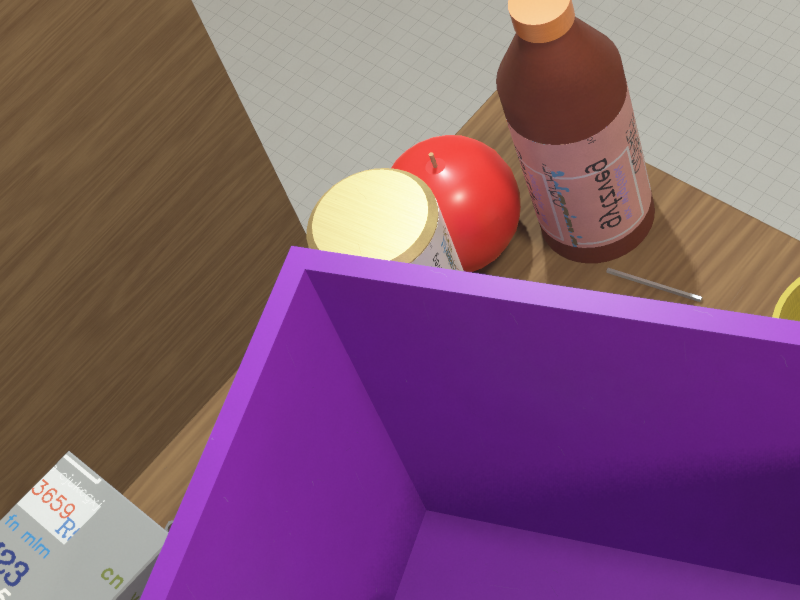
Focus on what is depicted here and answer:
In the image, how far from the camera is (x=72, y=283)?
141.0cm

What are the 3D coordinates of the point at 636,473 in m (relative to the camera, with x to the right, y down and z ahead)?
(0.105, 0.077, 0.836)

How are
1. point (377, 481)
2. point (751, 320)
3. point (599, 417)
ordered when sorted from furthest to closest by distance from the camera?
point (377, 481) → point (599, 417) → point (751, 320)

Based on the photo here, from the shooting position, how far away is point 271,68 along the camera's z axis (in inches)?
90.41

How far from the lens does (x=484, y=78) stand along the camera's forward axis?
220.3cm

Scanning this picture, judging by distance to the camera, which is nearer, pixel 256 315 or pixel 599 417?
pixel 599 417

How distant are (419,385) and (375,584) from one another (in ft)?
0.397

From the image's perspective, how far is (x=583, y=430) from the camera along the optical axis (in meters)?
0.817

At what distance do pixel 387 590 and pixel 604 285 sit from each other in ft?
0.680

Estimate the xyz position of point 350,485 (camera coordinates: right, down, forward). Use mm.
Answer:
(-22, 84, 855)

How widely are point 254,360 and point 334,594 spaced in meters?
0.150

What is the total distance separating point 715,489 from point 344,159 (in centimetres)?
140.0

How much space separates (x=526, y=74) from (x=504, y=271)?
0.486ft

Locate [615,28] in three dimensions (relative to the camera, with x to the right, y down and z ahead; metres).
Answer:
(0.251, -0.317, 2.197)

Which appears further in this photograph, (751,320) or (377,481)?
(377,481)

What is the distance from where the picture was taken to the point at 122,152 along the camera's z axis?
4.546ft

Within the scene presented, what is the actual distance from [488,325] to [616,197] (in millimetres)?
228

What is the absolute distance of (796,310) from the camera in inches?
33.94

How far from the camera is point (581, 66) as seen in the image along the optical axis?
0.905 metres

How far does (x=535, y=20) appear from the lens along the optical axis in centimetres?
88.3

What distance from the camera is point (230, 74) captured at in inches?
90.86

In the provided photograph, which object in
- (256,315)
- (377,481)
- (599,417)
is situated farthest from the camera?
(256,315)

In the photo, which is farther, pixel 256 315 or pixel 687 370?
pixel 256 315
